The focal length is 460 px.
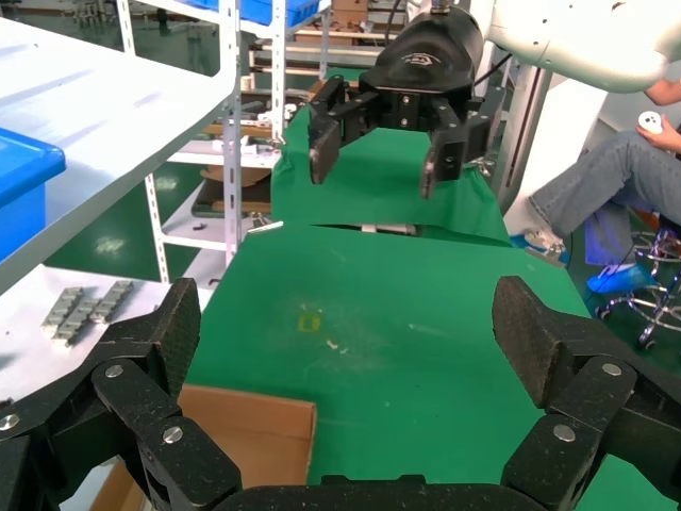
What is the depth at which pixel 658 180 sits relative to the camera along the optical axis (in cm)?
157.6

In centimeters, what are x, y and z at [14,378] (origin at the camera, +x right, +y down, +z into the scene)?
(-48.7, 18.4, 65.5)

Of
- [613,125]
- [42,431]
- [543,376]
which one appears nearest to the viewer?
[42,431]

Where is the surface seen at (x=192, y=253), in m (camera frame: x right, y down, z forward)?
(-0.654, -0.007, 2.001)

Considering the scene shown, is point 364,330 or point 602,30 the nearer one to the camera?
point 602,30

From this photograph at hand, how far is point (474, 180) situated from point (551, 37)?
86.0 cm

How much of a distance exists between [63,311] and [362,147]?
2.941ft

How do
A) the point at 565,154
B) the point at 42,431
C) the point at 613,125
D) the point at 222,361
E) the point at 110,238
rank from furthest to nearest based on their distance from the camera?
the point at 613,125 > the point at 110,238 > the point at 565,154 > the point at 222,361 > the point at 42,431

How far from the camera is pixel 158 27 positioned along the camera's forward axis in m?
4.737

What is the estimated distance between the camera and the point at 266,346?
0.637 metres

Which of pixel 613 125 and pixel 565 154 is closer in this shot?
pixel 565 154

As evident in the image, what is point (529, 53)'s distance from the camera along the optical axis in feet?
1.770

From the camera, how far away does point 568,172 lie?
1.727 metres

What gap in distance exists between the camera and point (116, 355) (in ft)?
0.356

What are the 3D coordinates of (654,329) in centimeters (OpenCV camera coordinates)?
(137.6, 32.6, 209.7)

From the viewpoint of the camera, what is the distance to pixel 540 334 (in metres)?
0.126

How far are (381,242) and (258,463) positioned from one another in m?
0.507

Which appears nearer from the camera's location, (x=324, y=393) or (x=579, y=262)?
(x=324, y=393)

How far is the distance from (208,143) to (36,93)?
3.313ft

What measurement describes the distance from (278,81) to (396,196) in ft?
1.575

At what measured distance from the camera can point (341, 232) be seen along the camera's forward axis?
917mm

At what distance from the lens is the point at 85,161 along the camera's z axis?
45.1 centimetres

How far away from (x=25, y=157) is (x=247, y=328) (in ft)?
1.311
